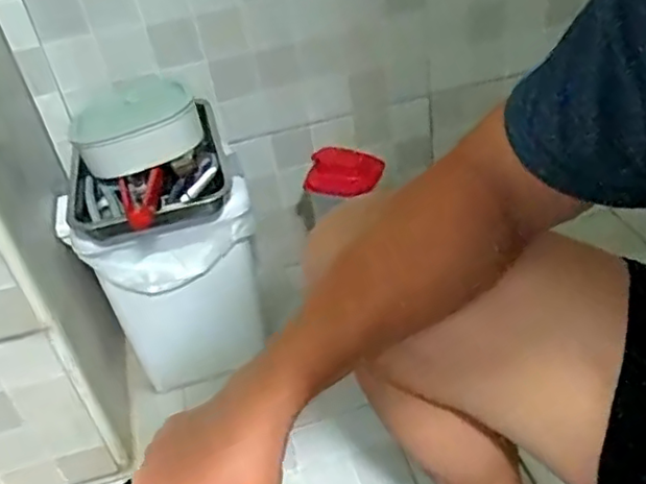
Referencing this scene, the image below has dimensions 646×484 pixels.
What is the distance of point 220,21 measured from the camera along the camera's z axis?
103.2 cm

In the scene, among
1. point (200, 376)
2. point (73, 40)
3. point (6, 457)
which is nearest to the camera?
point (6, 457)

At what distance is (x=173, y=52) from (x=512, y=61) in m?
0.66

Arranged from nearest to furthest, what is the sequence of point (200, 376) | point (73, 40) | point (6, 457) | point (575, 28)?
1. point (575, 28)
2. point (6, 457)
3. point (73, 40)
4. point (200, 376)

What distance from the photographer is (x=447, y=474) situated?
24.05 inches

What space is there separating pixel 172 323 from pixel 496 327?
0.70m

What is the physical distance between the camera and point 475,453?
59.9 centimetres

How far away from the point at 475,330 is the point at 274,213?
0.78 m

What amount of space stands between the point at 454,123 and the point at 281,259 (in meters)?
0.44

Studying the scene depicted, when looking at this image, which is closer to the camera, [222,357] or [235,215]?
[235,215]

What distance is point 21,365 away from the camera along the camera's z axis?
33.07 inches

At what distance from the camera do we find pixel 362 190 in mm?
1104

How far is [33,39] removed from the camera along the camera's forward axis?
0.98 m

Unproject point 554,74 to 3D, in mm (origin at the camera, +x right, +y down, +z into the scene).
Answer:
(136, -98, 384)

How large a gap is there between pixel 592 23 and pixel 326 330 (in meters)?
0.24

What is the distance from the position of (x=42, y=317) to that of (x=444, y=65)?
33.53 inches

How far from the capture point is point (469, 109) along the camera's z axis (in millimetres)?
1317

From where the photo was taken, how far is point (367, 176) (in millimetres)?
1103

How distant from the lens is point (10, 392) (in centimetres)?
85.7

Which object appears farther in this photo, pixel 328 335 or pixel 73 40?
pixel 73 40

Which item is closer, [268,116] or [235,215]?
[235,215]

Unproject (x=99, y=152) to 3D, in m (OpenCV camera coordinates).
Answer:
(-0.281, -0.113, 0.846)

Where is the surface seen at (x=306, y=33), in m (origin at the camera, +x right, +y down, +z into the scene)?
(-0.028, -0.357, 1.136)
